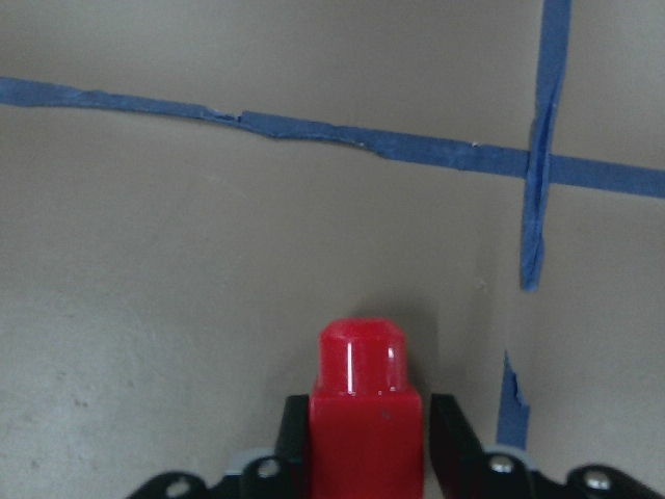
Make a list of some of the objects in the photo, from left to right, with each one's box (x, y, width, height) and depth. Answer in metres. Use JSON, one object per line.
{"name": "blue tape strip", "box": [0, 77, 665, 122], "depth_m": 0.169}
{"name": "blue tape strip", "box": [497, 352, 33, 98], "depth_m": 0.163}
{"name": "blue tape strip", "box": [521, 0, 49, 291], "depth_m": 0.170}

